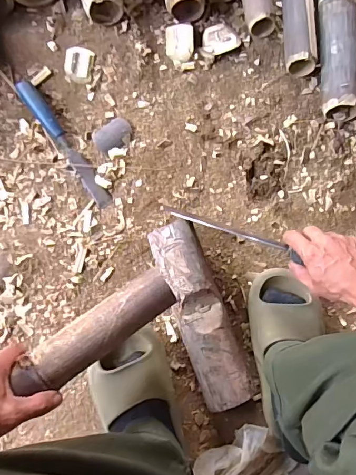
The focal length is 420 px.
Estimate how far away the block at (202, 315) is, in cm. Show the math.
Edges: (168, 223), (236, 407)
Physical size ≈ 28.9 cm
Apparent size = √((236 − 168)² + (407 − 223)²) = 196 px
Depth = focal length × physical size ÷ apparent size = 420 × 28.9 ÷ 196 = 61.9 cm
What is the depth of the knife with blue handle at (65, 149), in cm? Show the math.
Edges: (19, 80), (108, 205)
Physical size ≈ 24.0 cm
Apparent size = √((108 − 19)² + (205 − 80)²) = 153 px
Depth = focal length × physical size ÷ apparent size = 420 × 24.0 ÷ 153 = 65.9 cm
